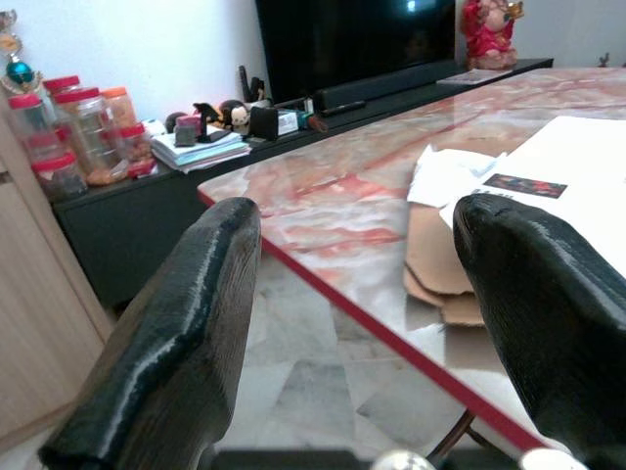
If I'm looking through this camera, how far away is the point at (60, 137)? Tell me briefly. The camera is 1055 mm from the point at (60, 137).
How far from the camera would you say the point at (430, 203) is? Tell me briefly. Maybe 332 mm.
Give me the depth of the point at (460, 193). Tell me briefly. Looks like 335 mm.
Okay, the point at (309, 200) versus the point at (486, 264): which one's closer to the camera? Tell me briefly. Closer: the point at (486, 264)
